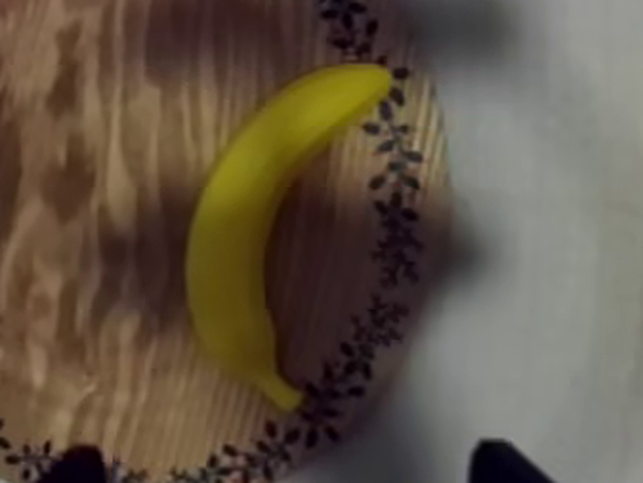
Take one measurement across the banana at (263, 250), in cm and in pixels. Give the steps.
Real size ≈ 12.7 cm
Endpoints: (229, 372), (314, 71)
Size in the image = √((314 − 229)² + (372 − 71)²) = 313 px
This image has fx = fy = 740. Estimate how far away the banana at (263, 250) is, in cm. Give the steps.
Depth = focal length × real size / size in the image = 740 × 12.7 / 313 = 30.0 cm
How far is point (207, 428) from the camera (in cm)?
33.4
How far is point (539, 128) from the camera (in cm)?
30.7
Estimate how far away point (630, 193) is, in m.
0.31
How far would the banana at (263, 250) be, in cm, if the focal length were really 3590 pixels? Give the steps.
Depth = focal length × real size / size in the image = 3590 × 12.7 / 313 = 145.7 cm
